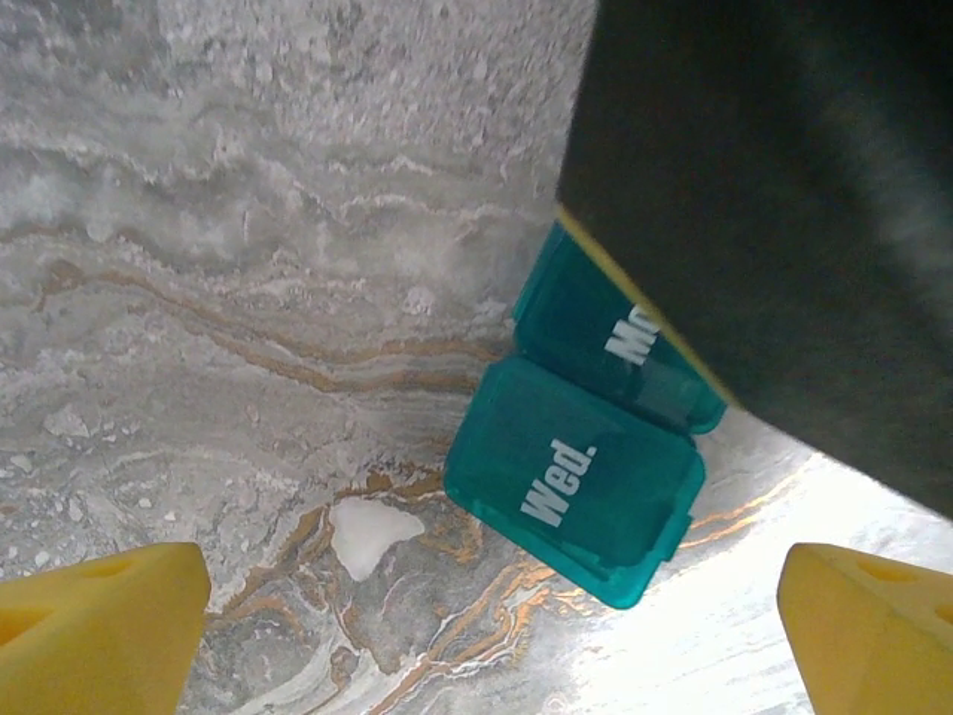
the pale fleck left/right from fingers (inches; count right as positive):
-1
